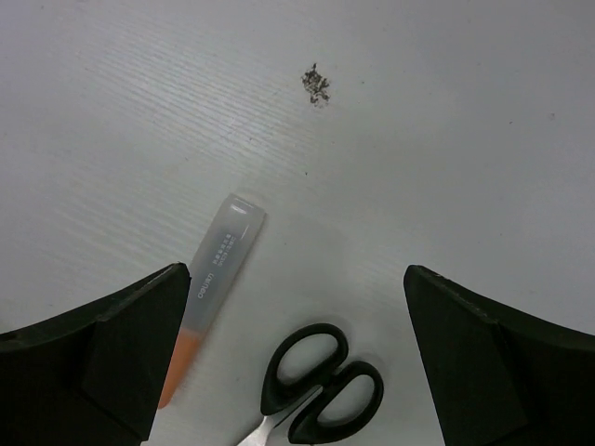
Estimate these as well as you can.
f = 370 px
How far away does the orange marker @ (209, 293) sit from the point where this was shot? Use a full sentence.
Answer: The orange marker @ (209, 293) has a depth from the camera of 190 millimeters.
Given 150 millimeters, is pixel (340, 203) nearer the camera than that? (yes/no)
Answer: No.
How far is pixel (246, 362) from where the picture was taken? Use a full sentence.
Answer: The distance from the camera to pixel (246, 362) comes out to 203 millimeters.
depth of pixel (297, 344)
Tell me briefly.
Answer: Pixel (297, 344) appears at a camera distance of 203 millimeters.
